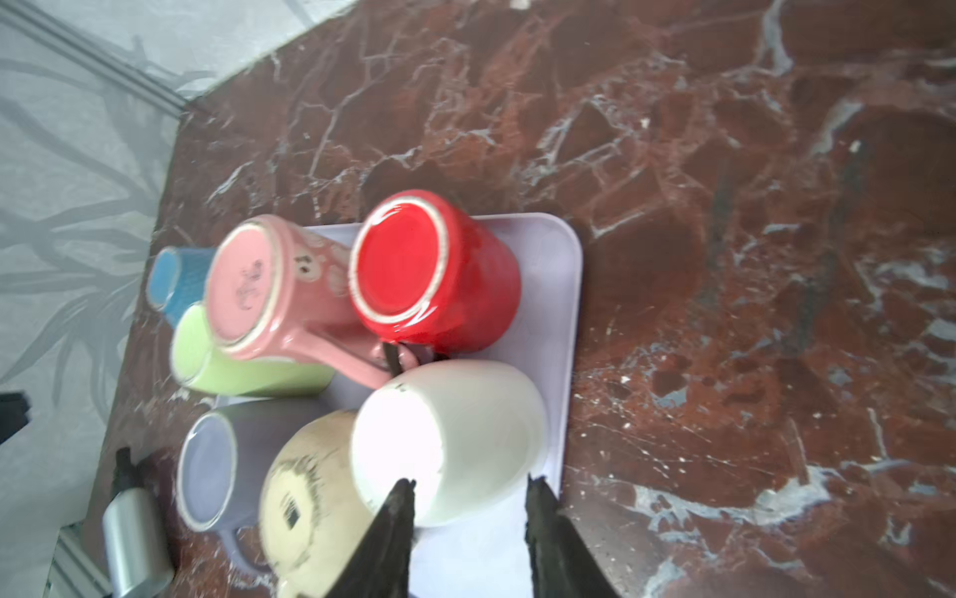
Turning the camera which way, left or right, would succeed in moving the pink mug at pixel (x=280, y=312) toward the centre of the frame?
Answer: Left.
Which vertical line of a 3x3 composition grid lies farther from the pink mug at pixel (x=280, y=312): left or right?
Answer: Right.
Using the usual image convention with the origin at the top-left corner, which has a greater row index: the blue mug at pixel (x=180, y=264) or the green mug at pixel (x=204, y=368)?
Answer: The green mug.
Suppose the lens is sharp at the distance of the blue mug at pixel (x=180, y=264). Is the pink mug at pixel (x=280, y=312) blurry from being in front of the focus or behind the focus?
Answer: In front of the focus.
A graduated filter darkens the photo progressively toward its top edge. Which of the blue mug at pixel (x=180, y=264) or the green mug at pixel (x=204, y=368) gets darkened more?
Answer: The blue mug.
